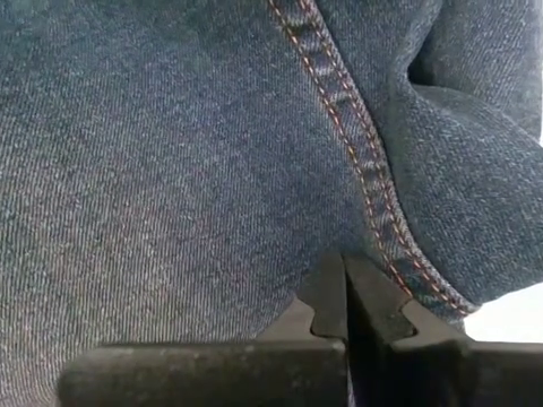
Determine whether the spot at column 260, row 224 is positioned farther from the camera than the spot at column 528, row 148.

Yes.

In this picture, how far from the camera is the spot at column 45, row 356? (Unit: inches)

I'd say 4.5 in.

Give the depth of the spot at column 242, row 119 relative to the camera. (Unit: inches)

4.5 in, roughly.

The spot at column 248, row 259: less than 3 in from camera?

No.

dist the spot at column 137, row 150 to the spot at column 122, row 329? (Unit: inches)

I get 2.1 in.

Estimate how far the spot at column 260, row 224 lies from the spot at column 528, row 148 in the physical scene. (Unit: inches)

Looks like 3.0 in.

